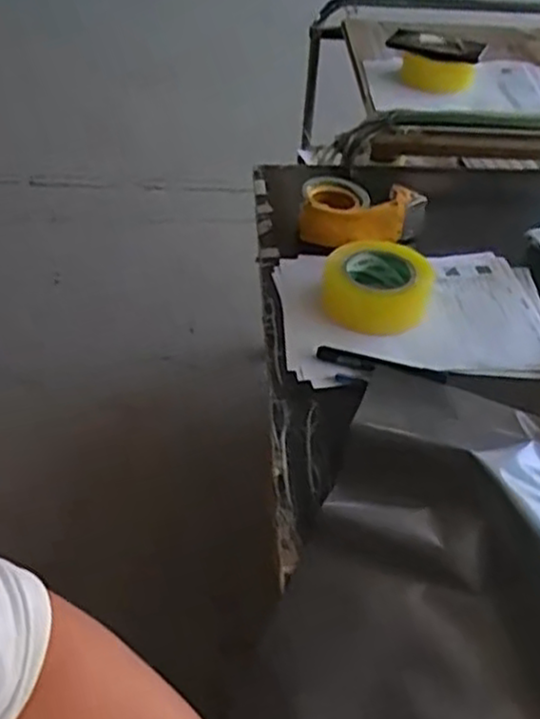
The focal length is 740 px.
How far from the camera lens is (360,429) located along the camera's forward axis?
2.301 ft

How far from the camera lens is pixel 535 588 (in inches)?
22.52

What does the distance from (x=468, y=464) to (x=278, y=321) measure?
1.000 ft

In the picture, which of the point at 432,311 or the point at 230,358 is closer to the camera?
the point at 432,311

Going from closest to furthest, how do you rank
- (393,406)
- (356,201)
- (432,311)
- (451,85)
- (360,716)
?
(360,716) < (393,406) < (432,311) < (356,201) < (451,85)

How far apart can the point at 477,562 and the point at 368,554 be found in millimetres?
89

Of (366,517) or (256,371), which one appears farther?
(256,371)

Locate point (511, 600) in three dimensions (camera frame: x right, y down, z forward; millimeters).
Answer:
(191, 190, 572)

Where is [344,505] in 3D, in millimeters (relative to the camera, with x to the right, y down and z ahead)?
(66, 128, 642)

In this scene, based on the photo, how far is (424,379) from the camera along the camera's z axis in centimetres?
76.7

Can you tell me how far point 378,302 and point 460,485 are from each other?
284mm

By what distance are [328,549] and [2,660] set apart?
34.5cm

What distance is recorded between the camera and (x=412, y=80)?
4.455 feet

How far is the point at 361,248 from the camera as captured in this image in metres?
0.893

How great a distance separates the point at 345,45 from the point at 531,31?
36.6cm

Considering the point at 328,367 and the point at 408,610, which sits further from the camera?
the point at 328,367

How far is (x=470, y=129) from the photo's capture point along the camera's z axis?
117.3cm

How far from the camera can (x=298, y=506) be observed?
65.4 centimetres

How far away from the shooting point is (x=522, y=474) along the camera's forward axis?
65.8 centimetres

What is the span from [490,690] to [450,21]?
1.291m

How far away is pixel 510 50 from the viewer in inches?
56.86

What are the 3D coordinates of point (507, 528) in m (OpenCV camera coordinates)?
(0.197, 0.141, 0.606)

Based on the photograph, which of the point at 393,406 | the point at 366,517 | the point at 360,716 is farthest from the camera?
the point at 393,406
